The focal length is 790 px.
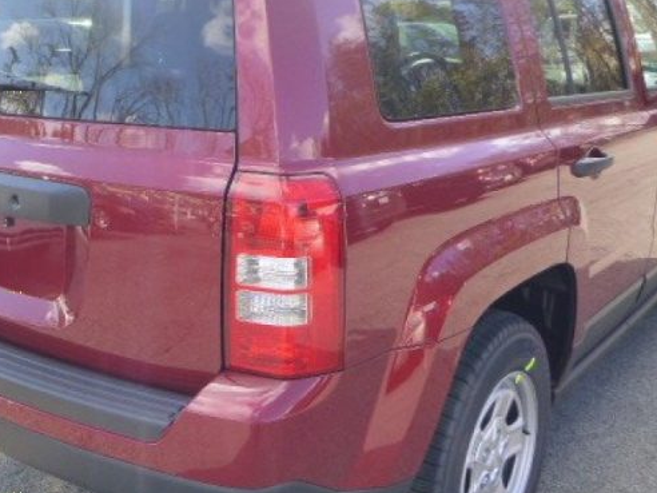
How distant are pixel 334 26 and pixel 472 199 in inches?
24.3

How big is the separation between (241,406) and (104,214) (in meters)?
0.56

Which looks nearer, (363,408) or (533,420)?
(363,408)

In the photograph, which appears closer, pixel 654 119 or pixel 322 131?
pixel 322 131

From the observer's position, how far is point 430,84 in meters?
2.08

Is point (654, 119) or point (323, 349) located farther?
point (654, 119)

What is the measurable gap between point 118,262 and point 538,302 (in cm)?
153

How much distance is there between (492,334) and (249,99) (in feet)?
3.45

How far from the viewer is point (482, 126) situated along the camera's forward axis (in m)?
2.24

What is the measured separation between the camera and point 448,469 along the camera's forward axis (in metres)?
2.13

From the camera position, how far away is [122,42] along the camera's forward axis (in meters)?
1.87

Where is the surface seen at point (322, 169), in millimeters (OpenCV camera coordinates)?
(-14, -169, 1706)

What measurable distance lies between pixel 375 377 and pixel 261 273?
38cm

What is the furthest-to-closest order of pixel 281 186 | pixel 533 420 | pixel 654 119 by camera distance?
pixel 654 119 → pixel 533 420 → pixel 281 186

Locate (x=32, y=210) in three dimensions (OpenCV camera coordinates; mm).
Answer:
(-752, -91, 1950)

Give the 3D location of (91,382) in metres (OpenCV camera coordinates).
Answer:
(-0.60, 0.34, 1.95)

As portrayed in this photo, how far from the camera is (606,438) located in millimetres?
3376

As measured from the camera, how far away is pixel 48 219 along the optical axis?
1.94m

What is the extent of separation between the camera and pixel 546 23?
264cm

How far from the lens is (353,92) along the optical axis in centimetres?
180

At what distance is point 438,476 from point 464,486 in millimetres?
257

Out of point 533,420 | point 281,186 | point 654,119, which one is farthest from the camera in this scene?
point 654,119

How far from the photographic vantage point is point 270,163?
1.67 m
